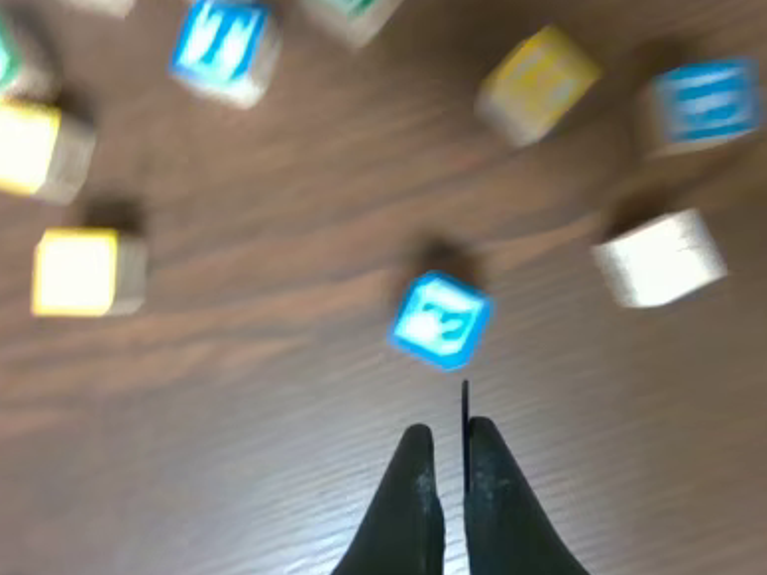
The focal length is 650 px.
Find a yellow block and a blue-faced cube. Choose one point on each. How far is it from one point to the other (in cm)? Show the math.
Yellow block: pixel (16, 139), depth ≈ 25.6 cm
Blue-faced cube: pixel (228, 40), depth ≈ 26.0 cm
Offset across the image ≈ 9.3 cm
Depth offset = 26.0 − 25.6 = 0.4 cm
Straight-line distance = √(offset across the image² + depth offset²) = √(9.3² + 0.4²) = 9.3 cm
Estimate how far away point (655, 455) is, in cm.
28.3
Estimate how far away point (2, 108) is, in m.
0.256
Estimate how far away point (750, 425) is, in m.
0.285
